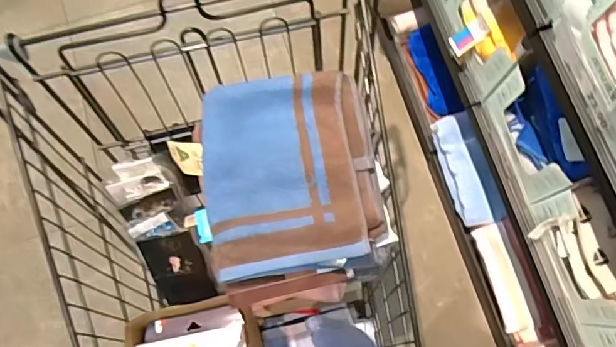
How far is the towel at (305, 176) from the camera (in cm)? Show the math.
Endpoints: (272, 77), (301, 270)
Real span: about 20.4 cm
Apparent span = sqrt((301 - 272)^2 + (270 - 77)^2) = 195 px
Focal length: about 490 px
Distance from the camera = focal length * real span / apparent span = 490 * 20.4 / 195 = 51.3 cm
